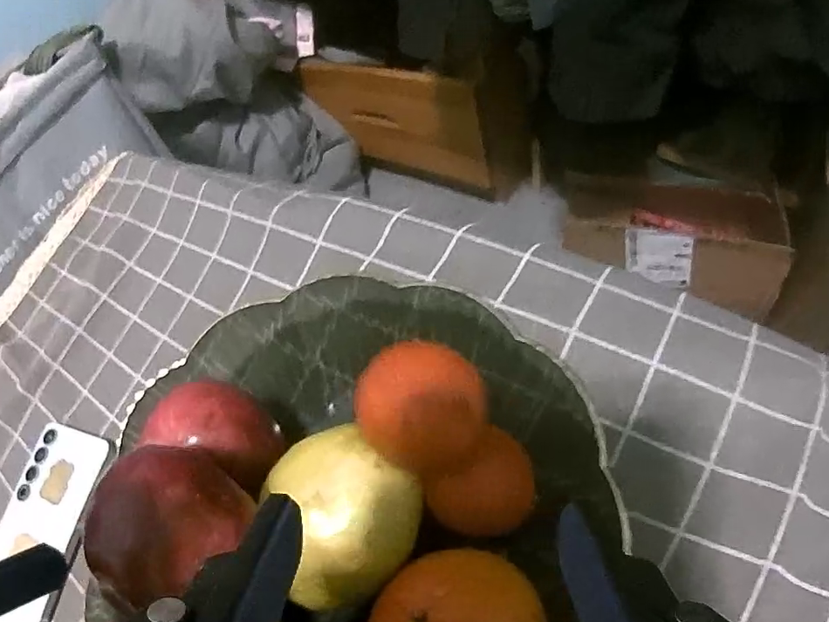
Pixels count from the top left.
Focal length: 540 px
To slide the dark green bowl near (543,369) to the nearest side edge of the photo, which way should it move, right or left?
right
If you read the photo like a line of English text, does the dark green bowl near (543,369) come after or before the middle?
after
